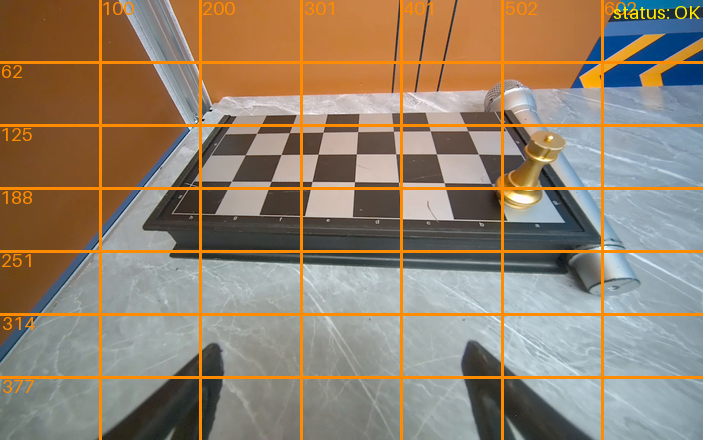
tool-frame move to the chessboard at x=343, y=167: right: 0.3 centimeters / up: 2.6 centimeters / forward: 14.9 centimeters
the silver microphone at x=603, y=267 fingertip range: 18.2 centimeters
